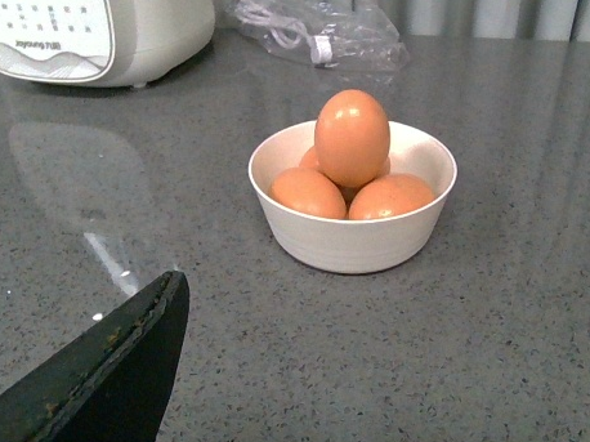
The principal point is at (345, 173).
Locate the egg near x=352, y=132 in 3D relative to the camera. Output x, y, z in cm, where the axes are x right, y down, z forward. 0.3, -2.3, 27.9
